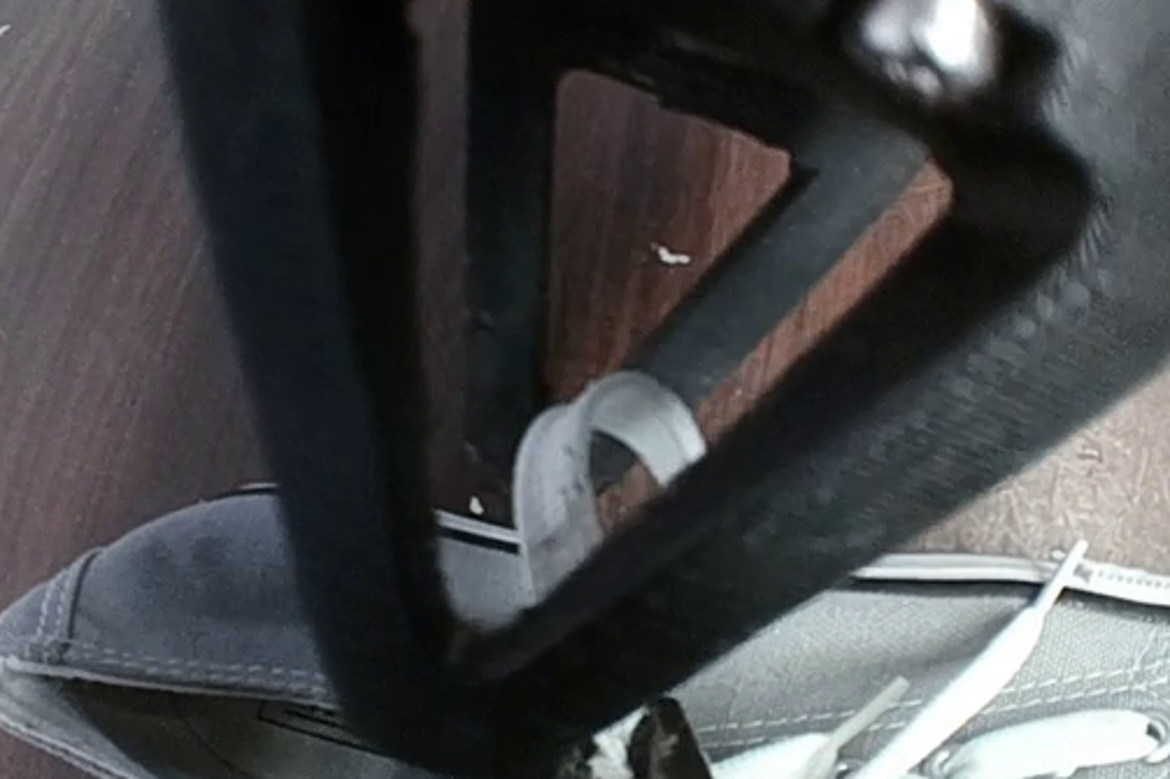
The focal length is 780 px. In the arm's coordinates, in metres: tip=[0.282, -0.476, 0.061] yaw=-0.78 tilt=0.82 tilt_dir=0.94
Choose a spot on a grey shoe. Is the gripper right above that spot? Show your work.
Grey shoe: pixel (1133, 726)
Where the gripper would land: (612, 737)
Gap right in the picture ≈ 0.078 m
Gap up in the picture ≈ -0.006 m
Picture right, in the arm's axes = (cos(yaw), sin(yaw)) = (cos(-0.78), sin(-0.78)) = (0.711, -0.703)
Picture up, in the arm's axes = (-sin(yaw), cos(yaw)) = (0.703, 0.711)
Move = gap right · picture right + gap up · picture up = 0.078 · (0.711, -0.703) + (-0.006) · (0.703, 0.711) = (0.051, -0.059) m
New position = tip + move = (0.282, -0.476) + (0.051, -0.059) = (0.333, -0.535) m
Distance to move = √(0.051² + (-0.059)²) = 0.078 m
Lined up (within 0.02 m)? 0.078 ≥ 0.02, so no
